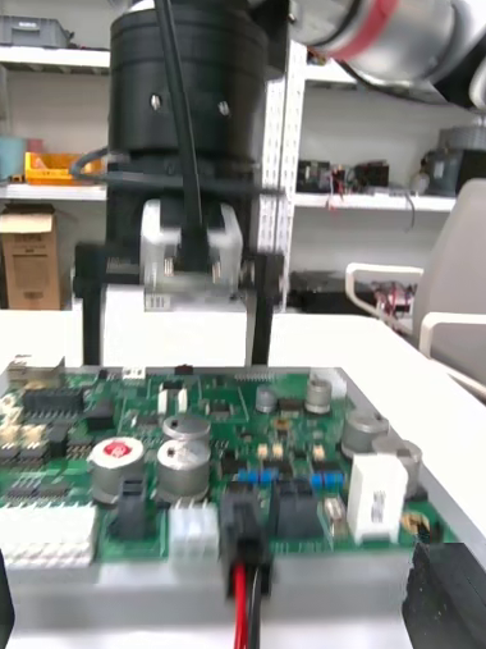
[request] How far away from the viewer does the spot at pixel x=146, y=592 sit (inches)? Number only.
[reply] 5.6
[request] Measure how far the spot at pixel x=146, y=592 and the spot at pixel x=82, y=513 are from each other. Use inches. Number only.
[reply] 1.3
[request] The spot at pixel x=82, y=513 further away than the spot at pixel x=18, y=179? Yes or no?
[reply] no
